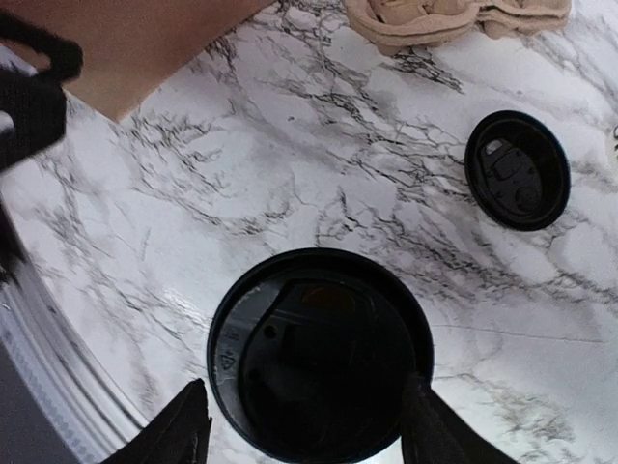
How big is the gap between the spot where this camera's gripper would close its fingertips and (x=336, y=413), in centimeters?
1.7

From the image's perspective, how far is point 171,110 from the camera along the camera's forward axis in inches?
11.10

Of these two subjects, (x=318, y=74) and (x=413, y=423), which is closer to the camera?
(x=413, y=423)

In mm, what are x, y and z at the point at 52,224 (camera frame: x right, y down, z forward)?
(-267, -5, 290)

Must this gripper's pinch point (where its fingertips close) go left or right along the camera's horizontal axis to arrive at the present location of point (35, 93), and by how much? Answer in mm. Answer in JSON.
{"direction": "left", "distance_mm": 67}

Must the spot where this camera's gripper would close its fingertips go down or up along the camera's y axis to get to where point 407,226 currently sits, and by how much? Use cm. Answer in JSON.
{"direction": "up", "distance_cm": 5.4}

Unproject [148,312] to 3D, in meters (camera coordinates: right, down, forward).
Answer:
(-0.127, 0.069, 0.251)

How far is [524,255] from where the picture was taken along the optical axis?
20.7 centimetres

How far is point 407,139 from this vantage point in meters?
0.238

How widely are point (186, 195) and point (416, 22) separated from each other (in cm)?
22.2

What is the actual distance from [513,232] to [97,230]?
35.6 centimetres

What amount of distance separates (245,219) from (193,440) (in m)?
0.183

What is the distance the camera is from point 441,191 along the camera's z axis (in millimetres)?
227

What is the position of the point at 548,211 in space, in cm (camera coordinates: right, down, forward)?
(17.8, -1.3, 19.3)

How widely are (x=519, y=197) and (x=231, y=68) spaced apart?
26.7cm

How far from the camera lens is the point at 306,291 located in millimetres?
111

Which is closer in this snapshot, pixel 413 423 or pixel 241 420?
pixel 413 423

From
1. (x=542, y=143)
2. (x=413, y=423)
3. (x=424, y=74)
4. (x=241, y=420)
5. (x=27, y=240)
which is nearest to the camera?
(x=413, y=423)

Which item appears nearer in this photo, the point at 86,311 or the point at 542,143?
the point at 542,143

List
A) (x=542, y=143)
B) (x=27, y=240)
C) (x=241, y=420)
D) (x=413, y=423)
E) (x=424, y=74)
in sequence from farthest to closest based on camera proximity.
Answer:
1. (x=27, y=240)
2. (x=424, y=74)
3. (x=542, y=143)
4. (x=241, y=420)
5. (x=413, y=423)

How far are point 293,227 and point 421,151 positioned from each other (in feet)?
0.368

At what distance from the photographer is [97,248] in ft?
0.892

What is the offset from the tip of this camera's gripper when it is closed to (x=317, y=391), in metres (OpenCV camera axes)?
(0.004, 0.003, 0.011)

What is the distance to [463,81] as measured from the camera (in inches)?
9.37

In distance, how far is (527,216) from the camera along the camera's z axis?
0.664 feet

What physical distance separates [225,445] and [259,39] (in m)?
0.356

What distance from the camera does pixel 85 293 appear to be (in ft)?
0.875
